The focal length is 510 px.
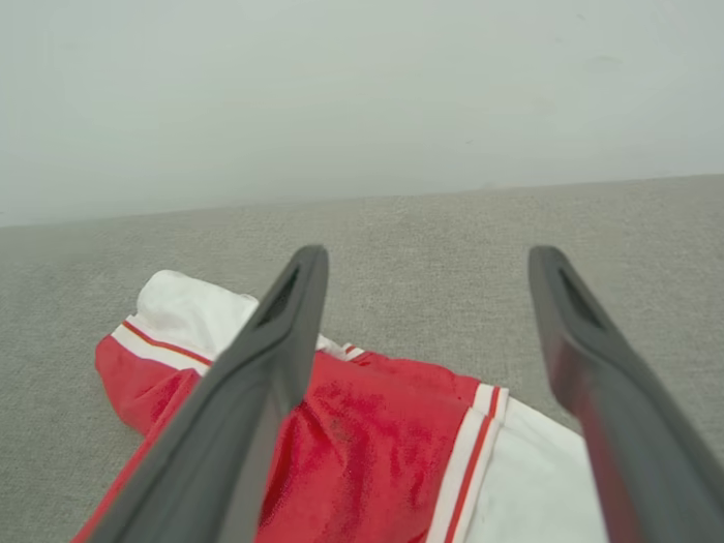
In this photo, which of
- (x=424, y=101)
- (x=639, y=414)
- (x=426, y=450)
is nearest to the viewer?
(x=639, y=414)

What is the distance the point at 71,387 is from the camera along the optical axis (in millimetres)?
354

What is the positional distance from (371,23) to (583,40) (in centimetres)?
24.4

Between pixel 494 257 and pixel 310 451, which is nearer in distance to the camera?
pixel 310 451

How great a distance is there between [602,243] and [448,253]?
118 millimetres

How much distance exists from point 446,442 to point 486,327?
0.101 metres

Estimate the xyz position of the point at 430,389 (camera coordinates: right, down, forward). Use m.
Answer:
(0.036, 0.060, 0.262)

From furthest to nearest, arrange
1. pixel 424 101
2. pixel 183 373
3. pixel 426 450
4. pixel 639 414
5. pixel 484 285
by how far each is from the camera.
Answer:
pixel 424 101 > pixel 484 285 > pixel 183 373 > pixel 426 450 > pixel 639 414

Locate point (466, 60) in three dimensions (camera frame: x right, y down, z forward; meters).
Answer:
(0.123, -0.249, 0.566)

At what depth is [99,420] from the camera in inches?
12.83

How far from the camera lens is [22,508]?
290 millimetres

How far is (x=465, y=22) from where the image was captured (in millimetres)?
541

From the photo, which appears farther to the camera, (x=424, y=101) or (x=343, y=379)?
(x=424, y=101)

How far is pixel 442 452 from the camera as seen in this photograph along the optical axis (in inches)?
9.17

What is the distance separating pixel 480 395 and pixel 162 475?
0.750 ft

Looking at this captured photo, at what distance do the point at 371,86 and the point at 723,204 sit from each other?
1.327ft

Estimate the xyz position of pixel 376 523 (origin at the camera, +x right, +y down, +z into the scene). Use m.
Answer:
(0.007, 0.105, 0.219)

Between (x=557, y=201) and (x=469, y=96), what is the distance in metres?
0.225

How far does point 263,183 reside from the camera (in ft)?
2.368

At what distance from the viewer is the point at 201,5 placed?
0.590 m

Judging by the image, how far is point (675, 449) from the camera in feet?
0.205

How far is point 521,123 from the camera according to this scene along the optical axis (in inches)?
23.58

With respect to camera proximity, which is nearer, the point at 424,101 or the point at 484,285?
the point at 484,285
